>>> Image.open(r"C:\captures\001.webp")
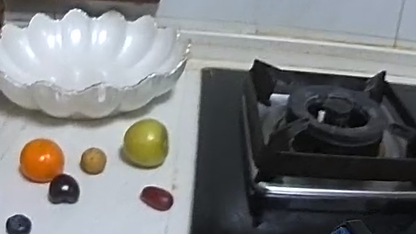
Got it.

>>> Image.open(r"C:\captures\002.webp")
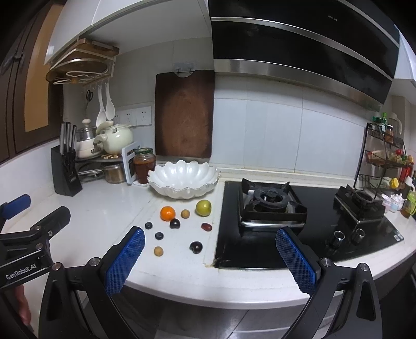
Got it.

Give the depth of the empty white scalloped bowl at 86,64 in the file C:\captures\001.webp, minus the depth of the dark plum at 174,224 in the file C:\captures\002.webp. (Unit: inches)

10.4 in

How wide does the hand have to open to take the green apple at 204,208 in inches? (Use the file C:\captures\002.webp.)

1.9 in

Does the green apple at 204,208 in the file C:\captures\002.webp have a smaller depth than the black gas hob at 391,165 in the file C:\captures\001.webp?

no

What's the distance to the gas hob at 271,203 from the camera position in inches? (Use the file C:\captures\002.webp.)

18.0 in

